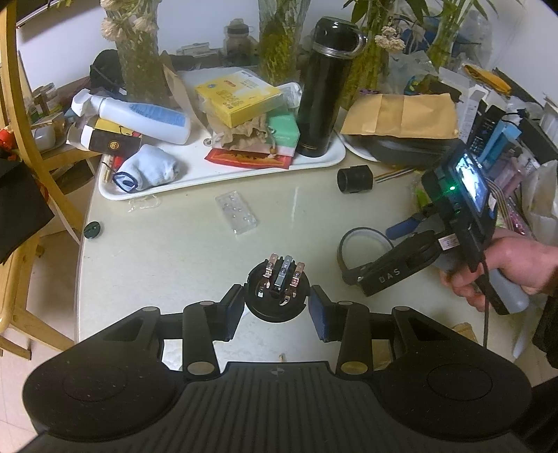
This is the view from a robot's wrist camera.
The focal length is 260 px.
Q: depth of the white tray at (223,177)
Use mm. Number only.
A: 370
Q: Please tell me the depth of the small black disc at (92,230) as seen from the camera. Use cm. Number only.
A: 31.1
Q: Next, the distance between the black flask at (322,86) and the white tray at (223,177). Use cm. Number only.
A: 20.0
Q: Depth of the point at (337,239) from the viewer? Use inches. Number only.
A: 13.8
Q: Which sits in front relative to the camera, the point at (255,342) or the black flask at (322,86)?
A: point at (255,342)
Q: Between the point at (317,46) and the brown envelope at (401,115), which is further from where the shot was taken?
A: brown envelope at (401,115)
